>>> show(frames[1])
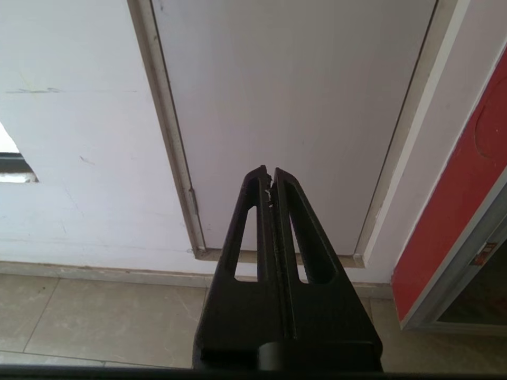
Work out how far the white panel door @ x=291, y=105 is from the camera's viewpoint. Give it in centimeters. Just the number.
76.5
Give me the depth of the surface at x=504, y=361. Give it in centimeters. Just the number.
110.0
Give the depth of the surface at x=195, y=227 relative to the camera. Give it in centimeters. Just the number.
110.6
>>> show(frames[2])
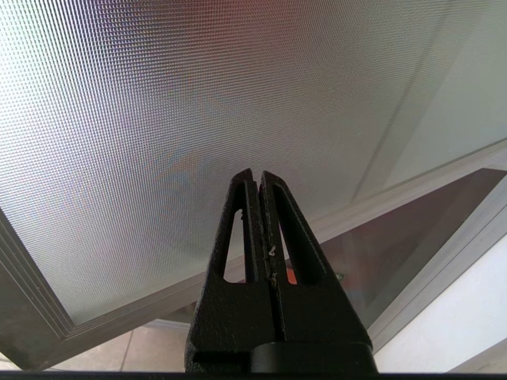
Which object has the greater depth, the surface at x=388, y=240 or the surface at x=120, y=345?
surface at x=120, y=345
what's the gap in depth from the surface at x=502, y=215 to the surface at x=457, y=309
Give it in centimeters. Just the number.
12.6
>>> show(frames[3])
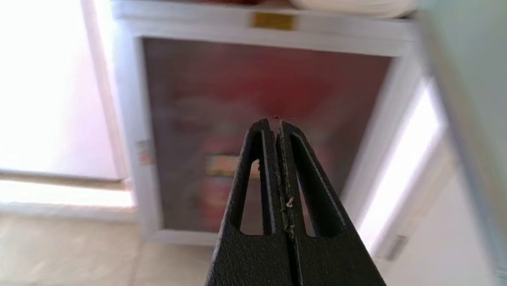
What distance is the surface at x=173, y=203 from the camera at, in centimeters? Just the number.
108.6
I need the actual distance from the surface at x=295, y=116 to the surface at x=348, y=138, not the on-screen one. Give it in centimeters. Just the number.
15.9
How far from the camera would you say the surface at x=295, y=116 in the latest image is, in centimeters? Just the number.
86.3
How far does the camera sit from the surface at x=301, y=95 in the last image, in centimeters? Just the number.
82.6
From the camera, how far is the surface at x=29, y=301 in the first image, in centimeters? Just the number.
127.1
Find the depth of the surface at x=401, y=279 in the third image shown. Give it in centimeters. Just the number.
85.6
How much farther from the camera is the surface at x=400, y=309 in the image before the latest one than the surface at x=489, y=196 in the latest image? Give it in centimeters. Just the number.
43.1
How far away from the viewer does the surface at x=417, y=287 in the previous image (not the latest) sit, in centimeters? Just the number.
71.6
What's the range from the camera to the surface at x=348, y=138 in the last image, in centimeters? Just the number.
90.7
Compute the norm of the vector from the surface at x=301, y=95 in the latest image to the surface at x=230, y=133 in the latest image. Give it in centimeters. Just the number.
20.9
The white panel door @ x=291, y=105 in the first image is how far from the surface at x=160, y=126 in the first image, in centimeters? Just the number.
30.1
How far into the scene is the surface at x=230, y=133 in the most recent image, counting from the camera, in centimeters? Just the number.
90.4
